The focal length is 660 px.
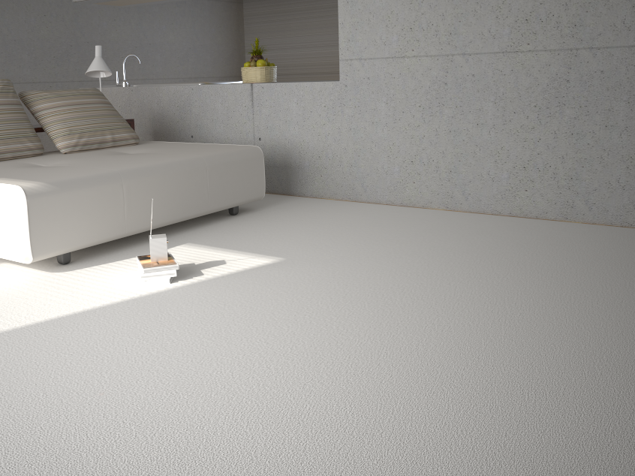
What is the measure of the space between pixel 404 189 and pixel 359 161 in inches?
18.0

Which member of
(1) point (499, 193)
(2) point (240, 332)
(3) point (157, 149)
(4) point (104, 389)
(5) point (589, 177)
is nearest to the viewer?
(4) point (104, 389)

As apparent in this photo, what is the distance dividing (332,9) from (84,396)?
340 inches

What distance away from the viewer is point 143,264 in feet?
11.6

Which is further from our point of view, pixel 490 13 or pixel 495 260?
pixel 490 13

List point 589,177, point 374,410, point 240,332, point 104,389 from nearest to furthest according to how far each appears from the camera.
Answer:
point 374,410
point 104,389
point 240,332
point 589,177

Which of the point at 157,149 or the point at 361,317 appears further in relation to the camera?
the point at 157,149

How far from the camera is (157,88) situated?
6.62 metres

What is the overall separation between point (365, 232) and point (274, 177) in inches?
68.6

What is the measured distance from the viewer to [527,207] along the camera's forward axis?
4.85m

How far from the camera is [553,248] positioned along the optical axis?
4039 mm

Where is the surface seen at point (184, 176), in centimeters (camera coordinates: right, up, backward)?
(-92, 43, -454)

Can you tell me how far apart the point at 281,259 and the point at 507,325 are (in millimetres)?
1485

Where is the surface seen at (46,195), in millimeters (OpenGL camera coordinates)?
(-1517, 235, -3656)

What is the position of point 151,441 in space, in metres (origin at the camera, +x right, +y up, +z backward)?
(-0.50, -0.60, -2.04)

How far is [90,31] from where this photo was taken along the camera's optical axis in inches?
328

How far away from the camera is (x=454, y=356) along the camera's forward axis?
2.59 m

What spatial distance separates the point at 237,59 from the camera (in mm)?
10832

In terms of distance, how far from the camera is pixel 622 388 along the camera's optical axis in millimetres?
2315

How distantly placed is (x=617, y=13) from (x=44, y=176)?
3753 mm

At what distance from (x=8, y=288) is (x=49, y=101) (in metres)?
2.25

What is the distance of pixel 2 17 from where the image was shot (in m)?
7.32

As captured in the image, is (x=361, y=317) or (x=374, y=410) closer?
(x=374, y=410)
